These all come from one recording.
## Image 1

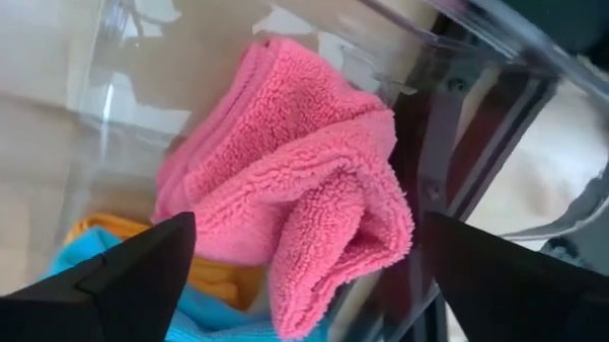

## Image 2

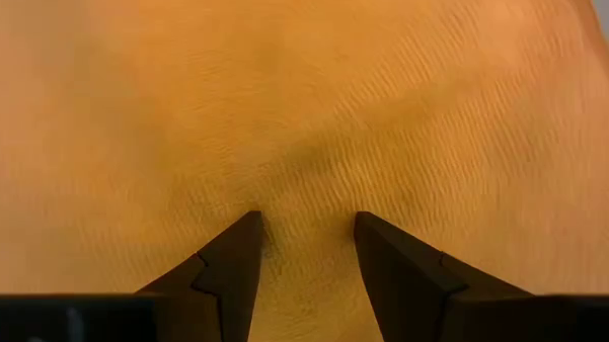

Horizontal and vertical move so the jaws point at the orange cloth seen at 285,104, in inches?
Left: 0.4 inches; up: 1.5 inches.
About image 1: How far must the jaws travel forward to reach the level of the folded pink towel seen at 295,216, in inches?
~0.7 inches.
